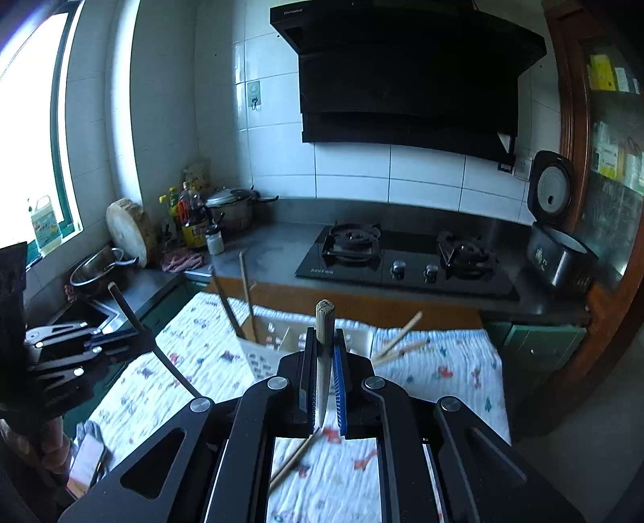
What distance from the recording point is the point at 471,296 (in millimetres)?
647

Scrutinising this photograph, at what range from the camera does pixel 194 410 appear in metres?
0.06

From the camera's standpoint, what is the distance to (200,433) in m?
0.05

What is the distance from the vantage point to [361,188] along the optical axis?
1.04 meters

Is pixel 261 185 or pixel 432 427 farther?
pixel 261 185

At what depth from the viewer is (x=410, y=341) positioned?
1.627 feet

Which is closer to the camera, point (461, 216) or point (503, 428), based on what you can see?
point (503, 428)

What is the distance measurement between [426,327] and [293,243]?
62.1 cm

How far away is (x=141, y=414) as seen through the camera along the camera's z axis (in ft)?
1.07

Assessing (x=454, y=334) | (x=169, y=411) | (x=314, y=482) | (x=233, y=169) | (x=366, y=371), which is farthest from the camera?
(x=233, y=169)

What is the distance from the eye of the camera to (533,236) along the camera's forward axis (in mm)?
685

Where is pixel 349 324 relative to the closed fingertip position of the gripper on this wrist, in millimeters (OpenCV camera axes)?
(64, 77, 422)

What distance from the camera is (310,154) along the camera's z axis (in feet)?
3.31

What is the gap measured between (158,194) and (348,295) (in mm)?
952

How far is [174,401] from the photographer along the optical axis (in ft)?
1.21

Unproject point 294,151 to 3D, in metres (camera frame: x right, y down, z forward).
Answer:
(-0.120, -0.555, 1.019)

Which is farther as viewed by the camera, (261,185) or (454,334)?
(261,185)

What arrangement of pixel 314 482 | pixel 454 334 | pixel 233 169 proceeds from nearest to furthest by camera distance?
pixel 314 482, pixel 454 334, pixel 233 169

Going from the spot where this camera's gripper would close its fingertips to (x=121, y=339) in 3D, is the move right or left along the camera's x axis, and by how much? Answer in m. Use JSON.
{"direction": "left", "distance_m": 0.144}

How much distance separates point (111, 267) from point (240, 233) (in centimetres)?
59.6

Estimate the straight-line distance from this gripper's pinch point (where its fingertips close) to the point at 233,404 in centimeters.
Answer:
6.5

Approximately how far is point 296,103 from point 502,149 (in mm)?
897

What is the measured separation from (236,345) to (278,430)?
486mm

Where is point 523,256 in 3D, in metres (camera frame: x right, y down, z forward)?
(0.905, -0.076, 0.831)

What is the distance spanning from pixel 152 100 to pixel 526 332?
1.69 m

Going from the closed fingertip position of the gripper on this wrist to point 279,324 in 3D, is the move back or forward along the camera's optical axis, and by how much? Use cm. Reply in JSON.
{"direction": "forward", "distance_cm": 24.8}

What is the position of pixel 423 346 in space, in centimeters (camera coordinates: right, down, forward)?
(21.8, 15.5, 48.2)
